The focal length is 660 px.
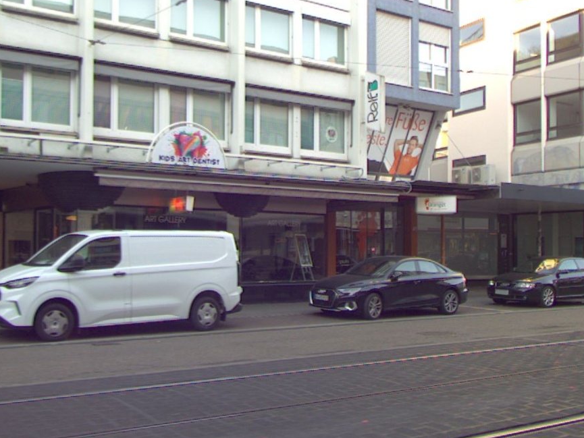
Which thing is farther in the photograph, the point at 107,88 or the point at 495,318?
the point at 107,88

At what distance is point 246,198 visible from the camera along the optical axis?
18.2 m

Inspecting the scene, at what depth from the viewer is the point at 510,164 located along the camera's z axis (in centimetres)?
3195

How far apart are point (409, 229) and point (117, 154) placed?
1251 centimetres

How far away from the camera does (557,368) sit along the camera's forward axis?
27.4ft

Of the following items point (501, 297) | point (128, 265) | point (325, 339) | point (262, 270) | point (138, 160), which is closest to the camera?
point (325, 339)

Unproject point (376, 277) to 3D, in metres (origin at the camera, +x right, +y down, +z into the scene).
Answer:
(1.98, 1.36, 16.24)

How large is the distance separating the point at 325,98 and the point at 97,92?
7.40m

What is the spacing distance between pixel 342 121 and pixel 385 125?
8.43 ft

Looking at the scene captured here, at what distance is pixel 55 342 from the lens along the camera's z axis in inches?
426

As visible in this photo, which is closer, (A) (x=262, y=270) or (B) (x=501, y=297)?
(B) (x=501, y=297)

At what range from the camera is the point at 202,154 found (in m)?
16.7

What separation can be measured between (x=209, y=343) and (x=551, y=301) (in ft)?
44.3

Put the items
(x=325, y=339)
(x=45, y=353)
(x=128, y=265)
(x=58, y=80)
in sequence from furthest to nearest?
1. (x=58, y=80)
2. (x=128, y=265)
3. (x=325, y=339)
4. (x=45, y=353)

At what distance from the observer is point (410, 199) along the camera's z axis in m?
22.5

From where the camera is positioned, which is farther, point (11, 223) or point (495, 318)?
point (11, 223)

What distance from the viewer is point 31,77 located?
52.0 feet

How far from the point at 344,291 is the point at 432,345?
18.7 ft

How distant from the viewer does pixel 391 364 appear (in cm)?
845

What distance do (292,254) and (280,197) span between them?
3270 millimetres

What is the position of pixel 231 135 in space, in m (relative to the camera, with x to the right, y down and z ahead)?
(-1.73, -2.26, 18.81)

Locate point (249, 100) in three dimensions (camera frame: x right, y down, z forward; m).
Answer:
(-1.29, -3.36, 19.70)

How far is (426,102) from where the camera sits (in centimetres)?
2384
